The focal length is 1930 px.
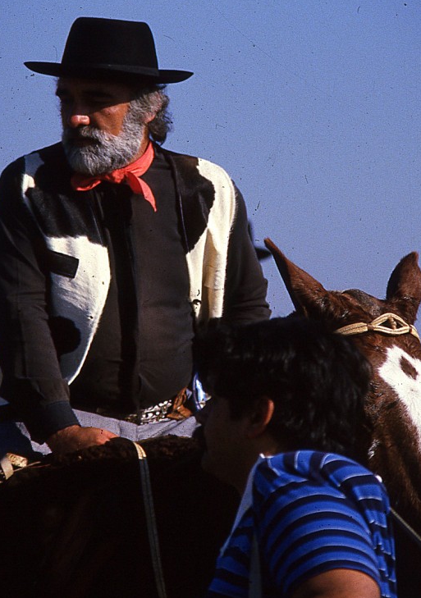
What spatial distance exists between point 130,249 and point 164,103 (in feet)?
3.55

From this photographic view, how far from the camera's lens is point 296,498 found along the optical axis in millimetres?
3731

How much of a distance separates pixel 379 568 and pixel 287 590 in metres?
0.39

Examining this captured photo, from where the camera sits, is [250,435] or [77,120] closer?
[250,435]

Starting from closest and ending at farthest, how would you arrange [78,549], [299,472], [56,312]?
[299,472]
[78,549]
[56,312]

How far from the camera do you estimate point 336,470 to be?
3.85m

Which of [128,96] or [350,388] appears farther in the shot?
[128,96]

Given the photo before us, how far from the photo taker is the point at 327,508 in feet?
12.1

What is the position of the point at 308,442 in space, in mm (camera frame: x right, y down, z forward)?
(217, 316, 4254)

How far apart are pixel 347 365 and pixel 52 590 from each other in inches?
57.0

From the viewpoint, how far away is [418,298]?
7.68 m

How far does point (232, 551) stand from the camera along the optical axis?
3.99 metres

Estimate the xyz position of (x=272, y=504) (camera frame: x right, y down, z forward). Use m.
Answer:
(0.12, 0.40, 3.76)

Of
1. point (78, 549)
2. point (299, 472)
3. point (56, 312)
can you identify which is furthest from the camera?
point (56, 312)

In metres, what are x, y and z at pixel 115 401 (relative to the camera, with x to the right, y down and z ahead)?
(-0.36, 0.39, 7.38)

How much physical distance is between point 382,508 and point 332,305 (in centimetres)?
328

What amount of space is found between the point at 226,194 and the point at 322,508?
4.34 meters

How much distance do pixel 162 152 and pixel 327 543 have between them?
4590 millimetres

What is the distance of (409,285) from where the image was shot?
7723mm

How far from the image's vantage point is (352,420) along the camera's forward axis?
14.7ft

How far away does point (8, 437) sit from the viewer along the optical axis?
278 inches

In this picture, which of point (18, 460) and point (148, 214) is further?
point (148, 214)

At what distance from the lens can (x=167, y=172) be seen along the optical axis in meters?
7.84
